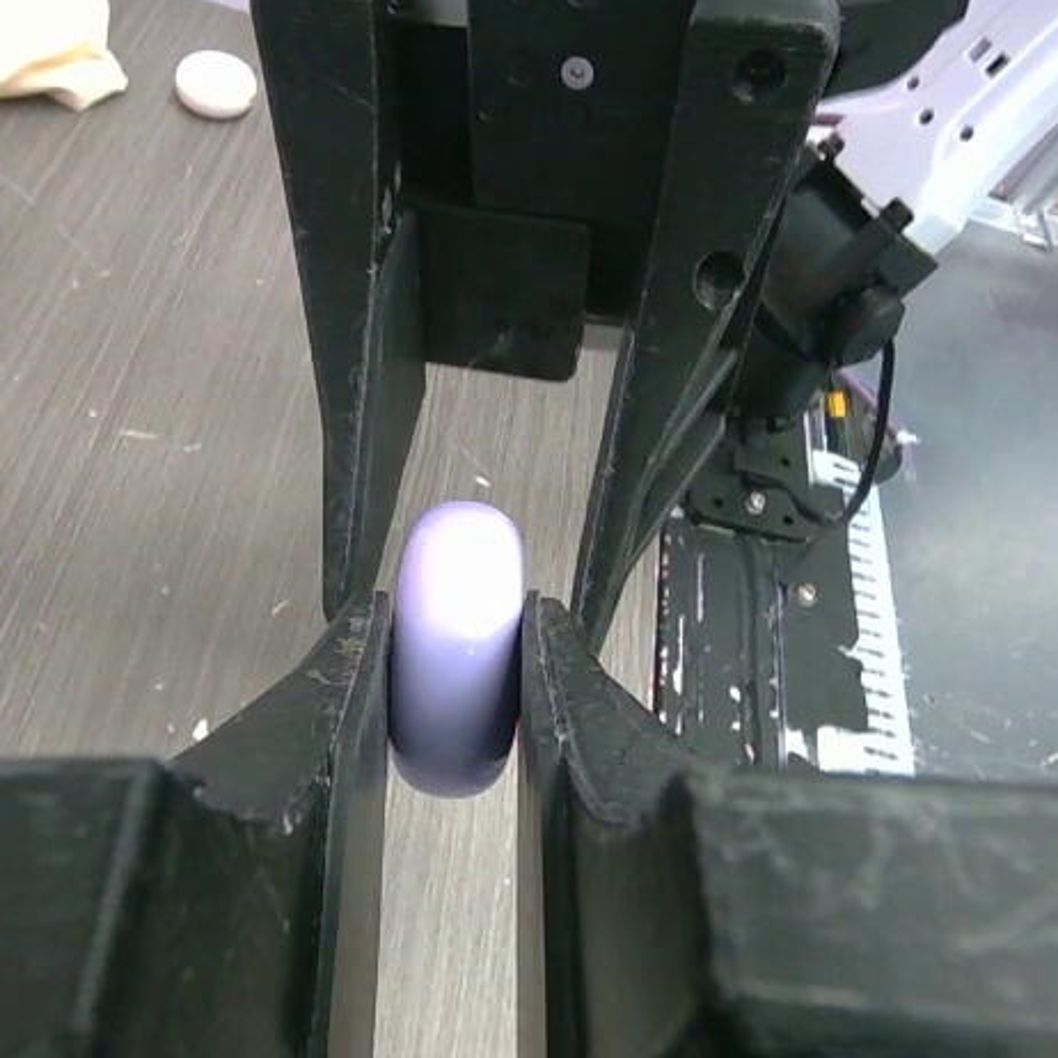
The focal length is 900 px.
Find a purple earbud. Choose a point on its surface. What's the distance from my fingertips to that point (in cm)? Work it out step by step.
Where the fingertips would meet: pixel (445, 614), depth ≈ 14.9 cm
Purple earbud: pixel (461, 578), depth ≈ 13.0 cm
Ahead = object depth - fingertip depth = 13.0 - 14.9 = -1.9 cm
Right of the fingertips ≈ 0.3 cm
Down from the fingertips ≈ -0.7 cm
Total distance = sqrt(ahead^2 + right^2 + down^2) = sqrt((-1.9)^2 + 0.3^2 + (-0.7)^2) = 2.0 cm
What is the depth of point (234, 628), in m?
0.389
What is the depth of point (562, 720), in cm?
9.2
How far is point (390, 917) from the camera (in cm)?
34.0
